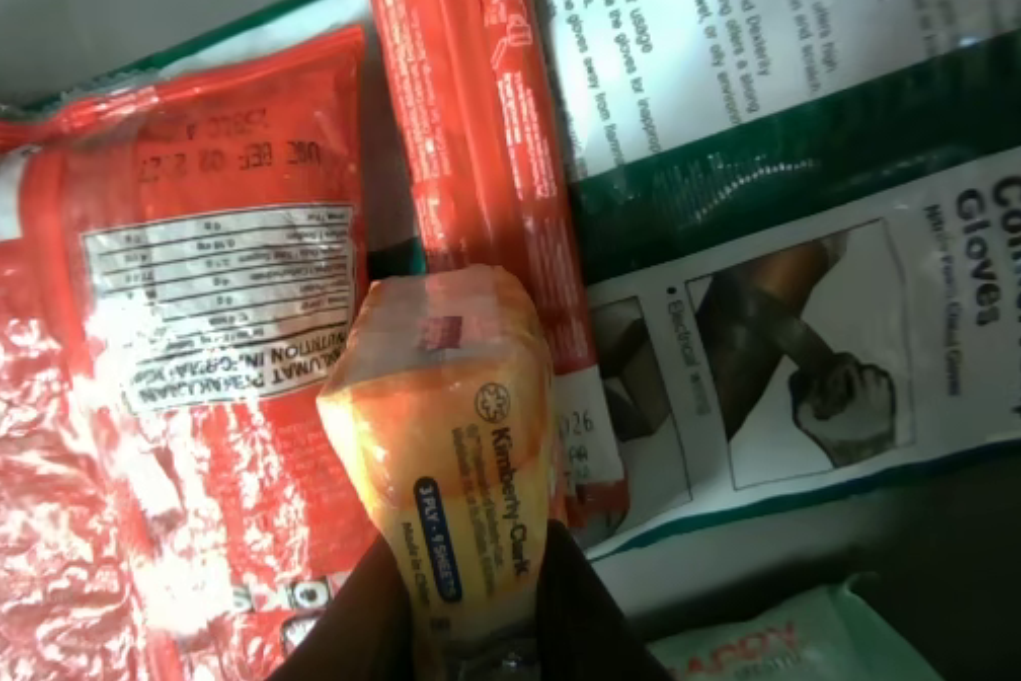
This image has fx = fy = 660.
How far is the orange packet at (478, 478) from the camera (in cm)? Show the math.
Physical span ~ 2.2 cm
Opposite edges: (355, 488), (551, 473)
Span in the image = sqrt((551 - 355)**2 + (488 - 473)**2) = 197 px
Depth = focal length * physical span / span in the image = 660 * 2.2 / 197 = 7.4 cm
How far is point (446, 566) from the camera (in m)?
0.072
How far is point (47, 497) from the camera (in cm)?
11.1
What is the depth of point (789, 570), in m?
0.149
